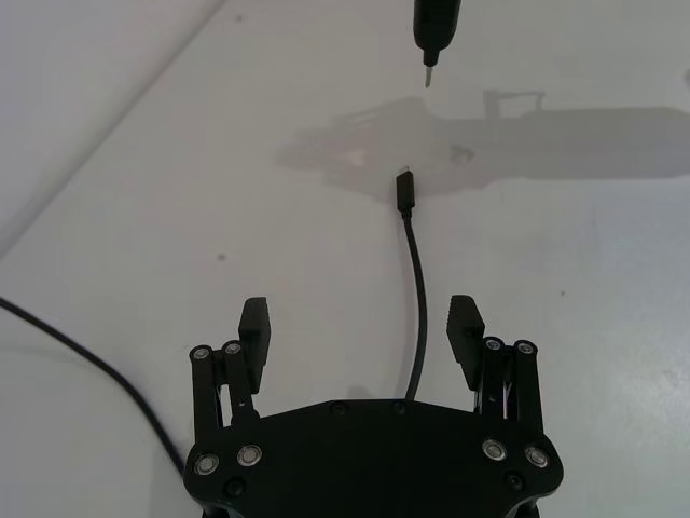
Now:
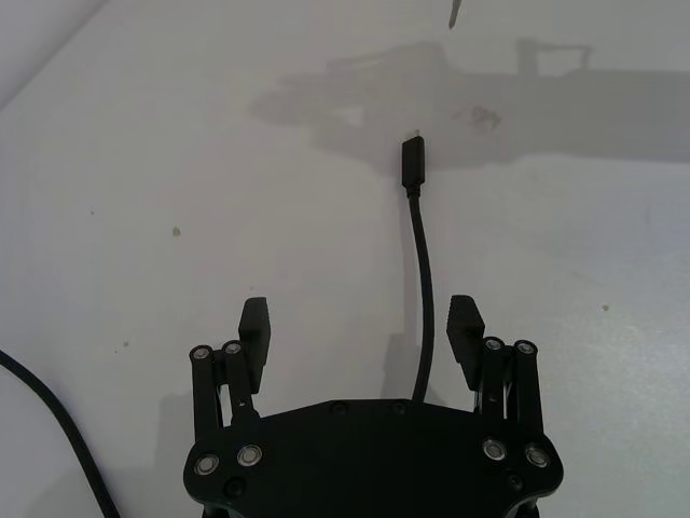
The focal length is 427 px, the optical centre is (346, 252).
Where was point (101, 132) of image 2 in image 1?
[155, 183]
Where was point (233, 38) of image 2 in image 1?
[256, 103]
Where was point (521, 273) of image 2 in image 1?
[495, 272]
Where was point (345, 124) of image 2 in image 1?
[349, 166]
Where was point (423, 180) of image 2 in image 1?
[413, 205]
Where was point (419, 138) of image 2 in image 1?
[409, 172]
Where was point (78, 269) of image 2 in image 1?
[143, 291]
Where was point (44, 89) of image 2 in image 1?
[107, 153]
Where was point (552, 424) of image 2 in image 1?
hidden
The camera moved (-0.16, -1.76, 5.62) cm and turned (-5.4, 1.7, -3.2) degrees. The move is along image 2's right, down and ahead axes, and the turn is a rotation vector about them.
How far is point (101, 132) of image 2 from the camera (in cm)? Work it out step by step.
Same point in image 1: (155, 183)
Lens distortion: small
Corrected for the turn = (155, 183) rotated by (5.4, -1.7, 3.2) degrees = (141, 128)
Parallax in x = 141 - 101 = 40 px
Pixels from centre = 141 - 346 = -205 px
Depth = (focal length · move right - pixels from centre · move ahead) / parallax = (427 · (-0.16) - (-205) · 5.62) / 40 = (-68.32 - (-1152.1)) / 40 = 1083.78 / 40 = 27.1 cm
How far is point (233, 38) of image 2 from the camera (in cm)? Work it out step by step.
Same point in image 1: (256, 103)
Lens distortion: small
Corrected for the turn = (256, 103) rotated by (5.4, -1.7, 3.2) degrees = (249, 50)
Parallax in x = 249 - 233 = 16 px
Pixels from centre = 249 - 346 = -97 px
Depth = (focal length · move right - pixels from centre · move ahead) / parallax = (427 · (-0.16) - (-97) · 5.62) / 16 = (-68.32 - (-545.14)) / 16 = 476.82 / 16 = 29.8 cm
